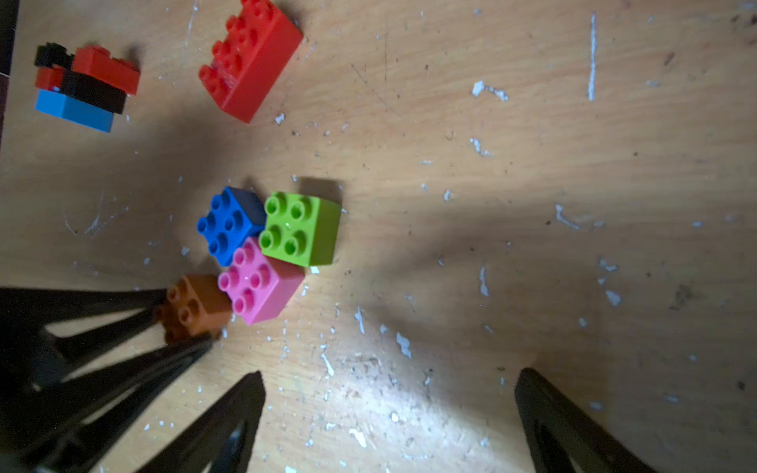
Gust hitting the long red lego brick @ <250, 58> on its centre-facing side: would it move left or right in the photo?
Left.
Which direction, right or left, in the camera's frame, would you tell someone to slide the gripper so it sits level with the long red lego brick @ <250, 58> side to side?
Left.
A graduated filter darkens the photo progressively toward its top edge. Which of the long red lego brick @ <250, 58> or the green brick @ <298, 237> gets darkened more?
The long red lego brick.
